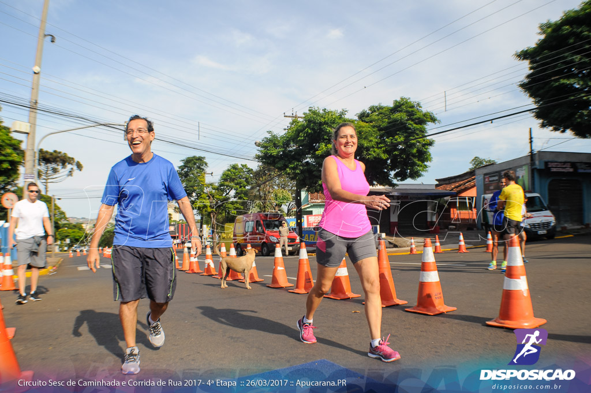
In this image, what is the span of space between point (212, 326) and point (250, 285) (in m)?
4.05

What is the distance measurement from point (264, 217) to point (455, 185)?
19.0 m

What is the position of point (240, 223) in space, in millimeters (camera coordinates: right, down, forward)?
(-2919, 1467, 21328)

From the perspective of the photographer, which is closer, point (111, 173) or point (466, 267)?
point (111, 173)

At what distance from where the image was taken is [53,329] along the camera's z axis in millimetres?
4773

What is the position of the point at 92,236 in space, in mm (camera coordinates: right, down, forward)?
(-1737, 337, 3402)

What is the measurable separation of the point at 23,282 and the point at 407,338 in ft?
21.6

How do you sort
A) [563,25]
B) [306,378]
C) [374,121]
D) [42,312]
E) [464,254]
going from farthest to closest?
[374,121] → [563,25] → [464,254] → [42,312] → [306,378]

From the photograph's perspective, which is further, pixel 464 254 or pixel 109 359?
pixel 464 254

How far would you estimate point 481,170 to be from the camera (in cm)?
2906

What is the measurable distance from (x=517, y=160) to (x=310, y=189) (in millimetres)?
13053

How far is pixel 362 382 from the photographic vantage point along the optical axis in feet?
8.99

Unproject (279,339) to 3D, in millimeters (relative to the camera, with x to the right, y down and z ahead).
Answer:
(-165, 1430, 3990)

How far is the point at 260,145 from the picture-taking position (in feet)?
85.0

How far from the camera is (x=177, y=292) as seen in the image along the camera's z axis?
7.71 meters

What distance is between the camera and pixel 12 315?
19.3 ft

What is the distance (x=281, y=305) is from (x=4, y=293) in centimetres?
654

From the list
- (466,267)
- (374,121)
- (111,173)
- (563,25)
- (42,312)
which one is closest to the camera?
(111,173)

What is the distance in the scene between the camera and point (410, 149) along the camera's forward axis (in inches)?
988

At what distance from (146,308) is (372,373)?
14.7 ft

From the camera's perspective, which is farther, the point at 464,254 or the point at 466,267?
the point at 464,254

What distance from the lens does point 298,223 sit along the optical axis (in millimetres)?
26062

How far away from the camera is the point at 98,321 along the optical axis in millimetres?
5227
